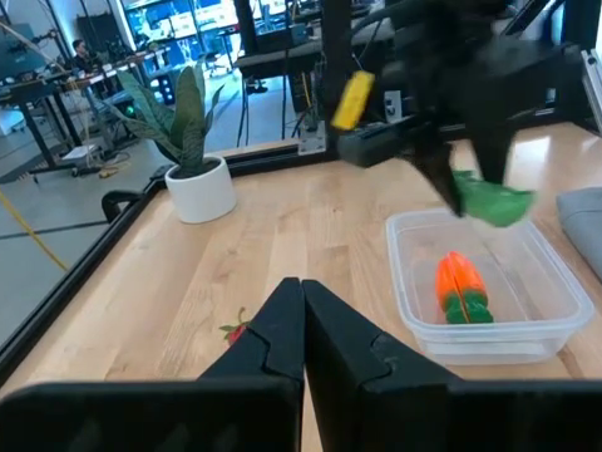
quick q: the point at (93, 57) farther from cam than the point at (304, 244)? Reply YES or NO.

YES.

What depth would a depth sensor at the camera report for the point at (465, 269)? Report lengths in inches.

13.8 inches.

ok so the point at (307, 67) and the point at (380, 222), which one is further away from the camera in this shot

The point at (307, 67).

How far is the point at (0, 256) beyond the point at (467, 247) as seen from the camera? Report lengths in inches.

93.9 inches.

In the actual world, the point at (380, 222) is how far from the point at (467, 247)? Report lengths in inches.

4.8 inches.

